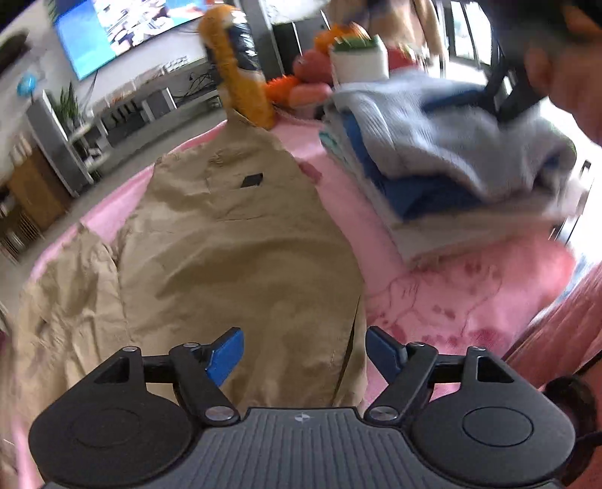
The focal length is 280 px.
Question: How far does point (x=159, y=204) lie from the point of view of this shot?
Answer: 0.365 m

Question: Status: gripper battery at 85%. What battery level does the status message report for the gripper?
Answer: The gripper battery is reported at 85%.

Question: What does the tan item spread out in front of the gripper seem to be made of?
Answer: Woven fabric

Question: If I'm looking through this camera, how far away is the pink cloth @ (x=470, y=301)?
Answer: 0.201 m

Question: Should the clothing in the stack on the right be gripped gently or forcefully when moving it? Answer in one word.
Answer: Gently

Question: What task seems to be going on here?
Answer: Someone seems to be folding clothes and stacking them.

